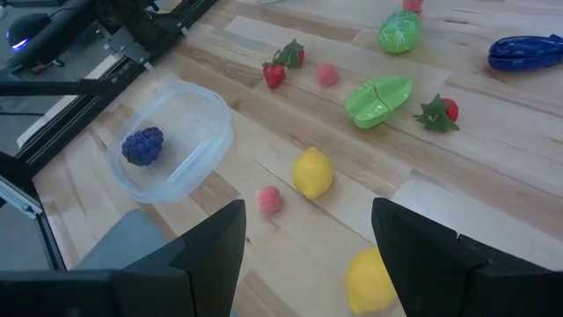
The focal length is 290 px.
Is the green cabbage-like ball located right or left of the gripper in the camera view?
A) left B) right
B
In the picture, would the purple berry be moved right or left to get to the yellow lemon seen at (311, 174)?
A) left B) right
B
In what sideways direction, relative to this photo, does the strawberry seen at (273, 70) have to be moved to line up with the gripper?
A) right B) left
A
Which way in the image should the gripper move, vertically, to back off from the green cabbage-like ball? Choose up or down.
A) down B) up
A
